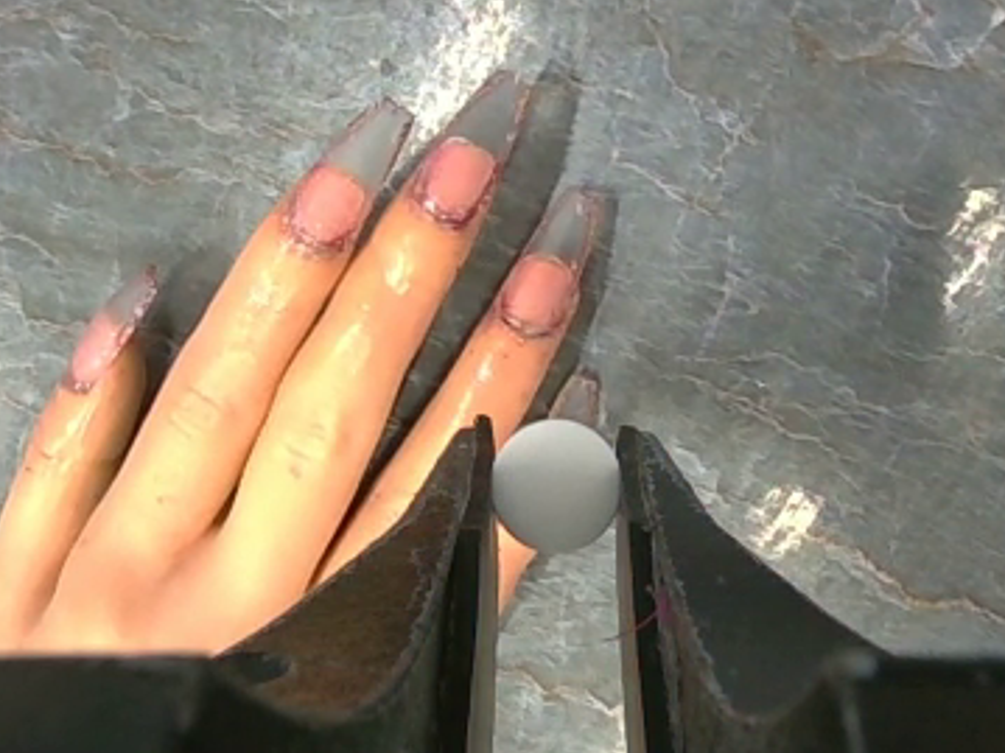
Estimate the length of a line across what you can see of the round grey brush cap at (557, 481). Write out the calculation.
Actual span ~ 1.7 cm
Opposite edges: (557, 418), (557, 550)
Span in the image = 550 - 418 = 132 px
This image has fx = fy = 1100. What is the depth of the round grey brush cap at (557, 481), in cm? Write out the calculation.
Depth = focal length * actual span / span in the image = 1100 * 1.7 / 132 = 14.2 cm
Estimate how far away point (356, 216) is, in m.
0.156
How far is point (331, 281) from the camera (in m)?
0.162
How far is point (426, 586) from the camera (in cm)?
9.4
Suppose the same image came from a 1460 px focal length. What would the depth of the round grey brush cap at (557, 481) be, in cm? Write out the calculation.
Depth = focal length * actual span / span in the image = 1460 * 1.7 / 132 = 18.8 cm
